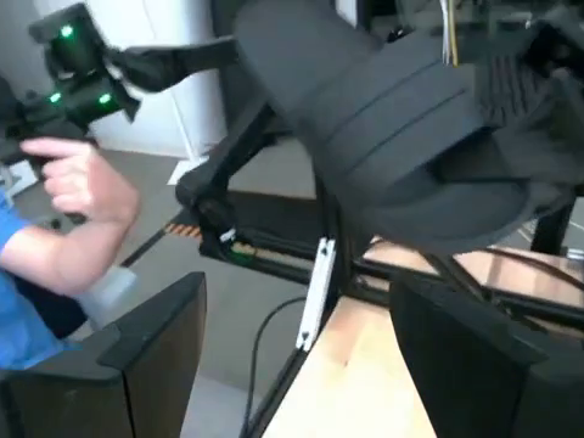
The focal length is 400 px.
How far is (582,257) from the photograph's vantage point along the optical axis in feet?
1.93

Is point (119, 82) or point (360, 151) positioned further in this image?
point (119, 82)

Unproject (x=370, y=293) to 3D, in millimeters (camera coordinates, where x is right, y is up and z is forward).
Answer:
(115, -111, 595)

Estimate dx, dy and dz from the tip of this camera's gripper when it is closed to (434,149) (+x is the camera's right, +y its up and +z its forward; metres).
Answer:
(0.075, 0.057, 0.112)

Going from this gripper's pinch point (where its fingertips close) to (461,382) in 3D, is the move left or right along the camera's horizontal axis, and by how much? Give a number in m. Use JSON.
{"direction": "right", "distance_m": 0.029}

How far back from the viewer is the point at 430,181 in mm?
243

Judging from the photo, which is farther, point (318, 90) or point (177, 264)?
point (177, 264)

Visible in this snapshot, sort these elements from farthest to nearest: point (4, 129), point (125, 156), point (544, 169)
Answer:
point (125, 156)
point (4, 129)
point (544, 169)

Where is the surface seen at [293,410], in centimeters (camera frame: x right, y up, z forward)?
(0.1, -23.1, 47.4)

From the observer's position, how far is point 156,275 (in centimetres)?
204.5

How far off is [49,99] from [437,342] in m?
0.43

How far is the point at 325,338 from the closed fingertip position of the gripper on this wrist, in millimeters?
472

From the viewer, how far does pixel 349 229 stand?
1.803 ft

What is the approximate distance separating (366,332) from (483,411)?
0.50 metres

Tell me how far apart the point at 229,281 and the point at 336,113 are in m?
0.50

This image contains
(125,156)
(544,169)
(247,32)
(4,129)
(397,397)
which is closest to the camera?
(544,169)

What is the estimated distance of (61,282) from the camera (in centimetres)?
54.7

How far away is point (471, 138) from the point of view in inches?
9.25

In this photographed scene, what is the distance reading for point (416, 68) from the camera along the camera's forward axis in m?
0.23

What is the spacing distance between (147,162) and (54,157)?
3.13 metres

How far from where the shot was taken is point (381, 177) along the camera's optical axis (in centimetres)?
22.4

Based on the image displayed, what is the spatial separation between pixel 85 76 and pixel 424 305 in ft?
1.33

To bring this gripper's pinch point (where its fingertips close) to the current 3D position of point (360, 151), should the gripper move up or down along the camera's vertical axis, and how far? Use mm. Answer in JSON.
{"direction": "up", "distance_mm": 57}

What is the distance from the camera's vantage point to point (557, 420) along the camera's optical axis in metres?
0.06

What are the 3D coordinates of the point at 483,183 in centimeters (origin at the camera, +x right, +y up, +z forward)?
(11.1, 2.1, 23.7)

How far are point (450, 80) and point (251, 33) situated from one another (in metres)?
0.14

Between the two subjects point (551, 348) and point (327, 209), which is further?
point (327, 209)
